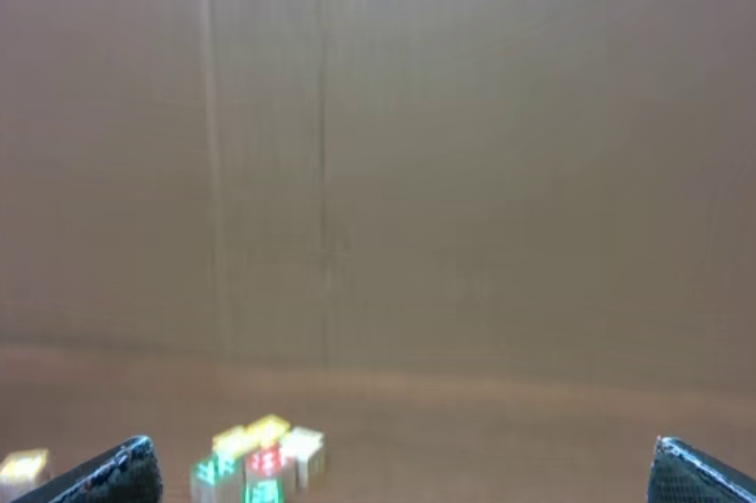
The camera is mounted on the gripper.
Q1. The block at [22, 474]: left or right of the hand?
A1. left

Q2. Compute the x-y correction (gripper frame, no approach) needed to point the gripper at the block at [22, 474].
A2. left by 30.3 cm; down by 23.5 cm

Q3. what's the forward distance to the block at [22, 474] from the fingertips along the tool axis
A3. 22.4 cm

